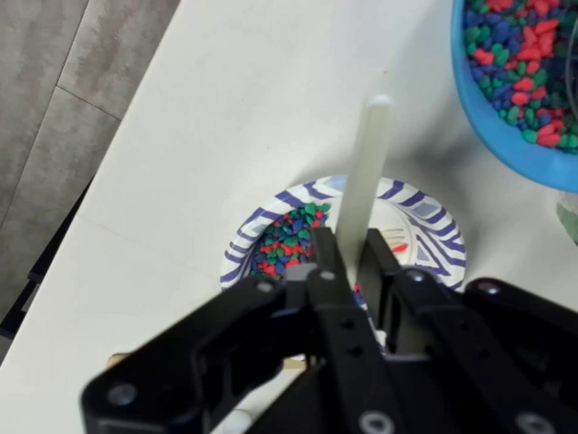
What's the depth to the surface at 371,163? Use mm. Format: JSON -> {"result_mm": 144}
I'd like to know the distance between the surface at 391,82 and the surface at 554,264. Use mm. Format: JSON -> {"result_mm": 181}
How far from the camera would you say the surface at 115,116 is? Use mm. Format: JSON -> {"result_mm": 1135}
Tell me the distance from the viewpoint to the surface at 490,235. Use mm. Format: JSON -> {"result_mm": 300}
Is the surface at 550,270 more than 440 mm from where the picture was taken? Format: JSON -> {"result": false}
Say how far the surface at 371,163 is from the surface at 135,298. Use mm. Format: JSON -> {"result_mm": 238}
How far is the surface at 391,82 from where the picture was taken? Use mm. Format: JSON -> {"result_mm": 241}
